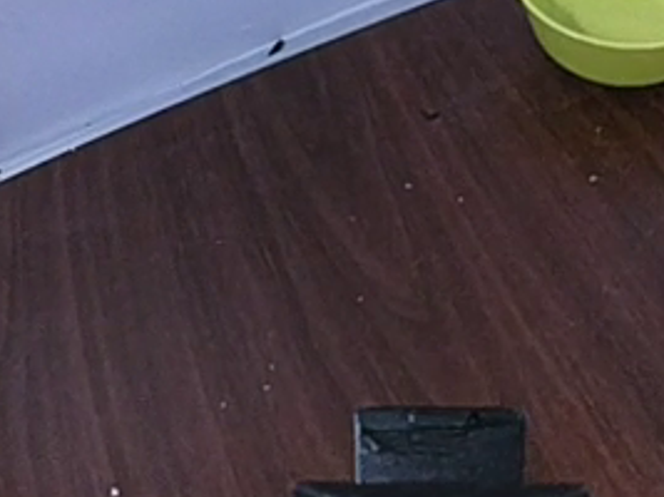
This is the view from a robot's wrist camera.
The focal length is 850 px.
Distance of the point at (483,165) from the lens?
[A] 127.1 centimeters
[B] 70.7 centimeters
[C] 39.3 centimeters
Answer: [C] 39.3 centimeters
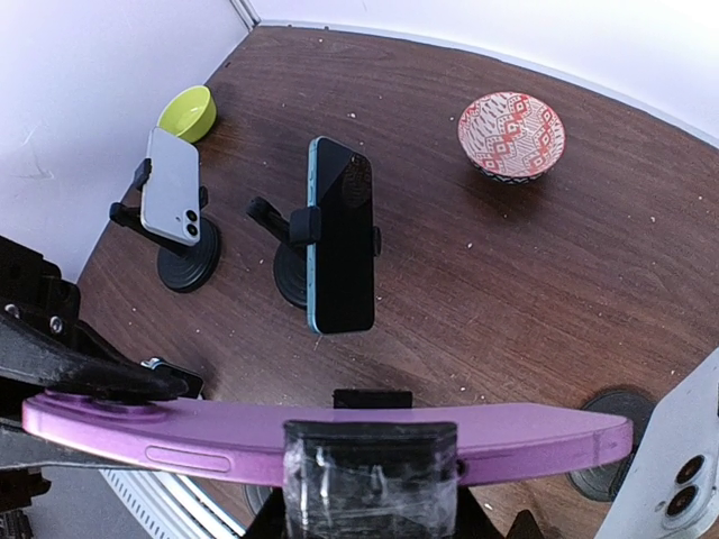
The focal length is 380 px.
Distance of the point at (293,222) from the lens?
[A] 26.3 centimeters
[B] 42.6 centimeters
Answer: [A] 26.3 centimeters
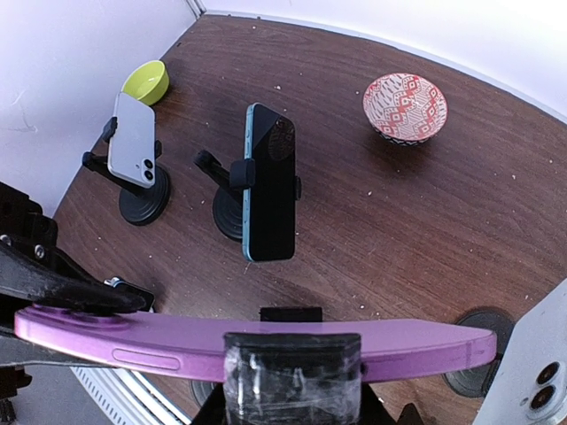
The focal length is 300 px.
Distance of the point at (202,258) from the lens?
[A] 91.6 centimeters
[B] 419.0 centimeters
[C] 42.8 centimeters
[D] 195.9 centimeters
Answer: [C] 42.8 centimeters
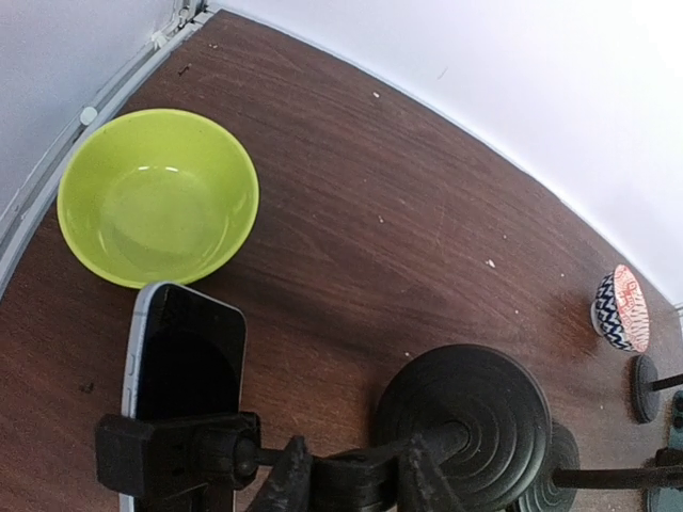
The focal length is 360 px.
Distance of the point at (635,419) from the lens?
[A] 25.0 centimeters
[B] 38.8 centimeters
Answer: [B] 38.8 centimeters
